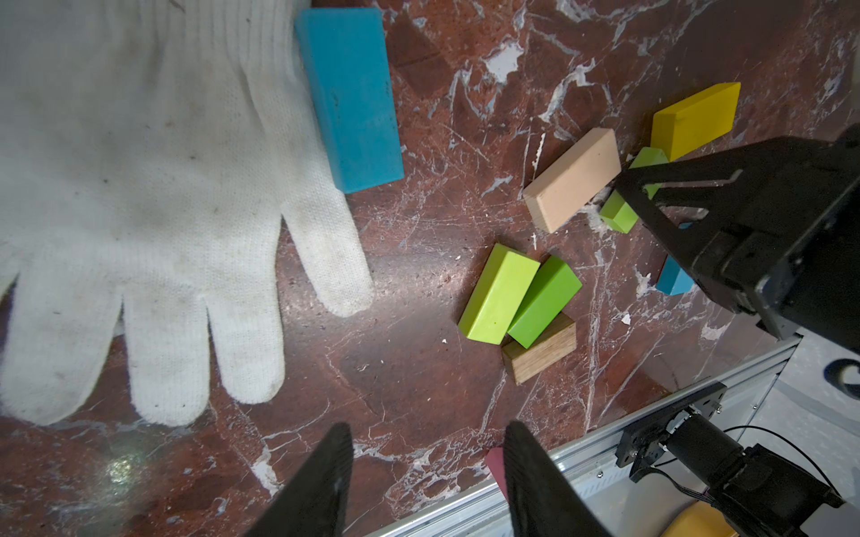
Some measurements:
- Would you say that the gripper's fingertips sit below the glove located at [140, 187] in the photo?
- yes
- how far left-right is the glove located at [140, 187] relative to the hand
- left by 4.2 inches
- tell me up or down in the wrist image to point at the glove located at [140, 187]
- up
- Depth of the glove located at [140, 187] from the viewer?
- around 4.4 inches
